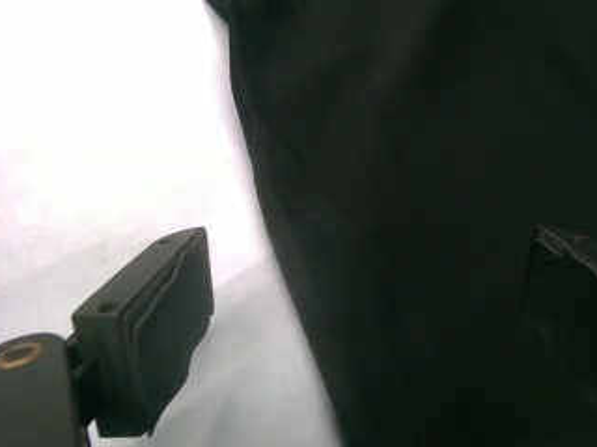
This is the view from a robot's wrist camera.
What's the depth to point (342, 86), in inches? 6.2 in
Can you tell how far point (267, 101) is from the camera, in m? 0.150 m
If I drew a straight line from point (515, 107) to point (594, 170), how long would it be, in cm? 4.1 cm
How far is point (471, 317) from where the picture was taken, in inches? 5.1 in
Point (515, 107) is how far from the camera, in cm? 16.3 cm
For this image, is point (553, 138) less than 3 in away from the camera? no
